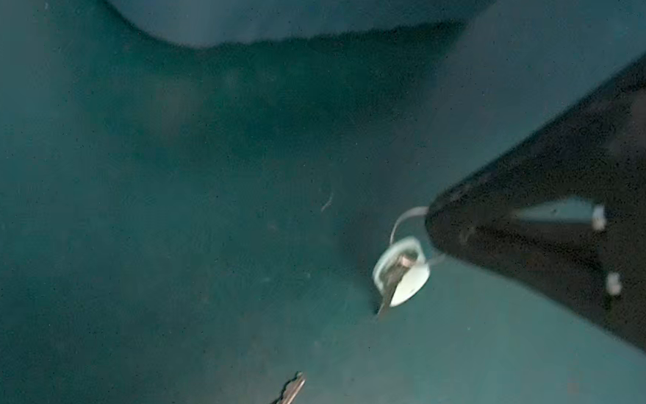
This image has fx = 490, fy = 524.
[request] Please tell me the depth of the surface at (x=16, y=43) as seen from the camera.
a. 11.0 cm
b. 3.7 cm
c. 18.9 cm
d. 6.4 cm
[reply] c
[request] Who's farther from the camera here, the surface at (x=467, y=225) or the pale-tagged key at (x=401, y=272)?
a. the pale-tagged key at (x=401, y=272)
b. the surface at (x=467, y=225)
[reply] a
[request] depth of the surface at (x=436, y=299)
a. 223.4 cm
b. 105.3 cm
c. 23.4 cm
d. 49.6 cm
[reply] c
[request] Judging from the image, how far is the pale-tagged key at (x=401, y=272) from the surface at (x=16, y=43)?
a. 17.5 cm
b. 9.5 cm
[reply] a
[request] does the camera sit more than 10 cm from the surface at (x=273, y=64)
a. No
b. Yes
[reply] b
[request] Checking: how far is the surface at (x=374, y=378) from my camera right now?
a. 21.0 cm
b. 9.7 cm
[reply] a
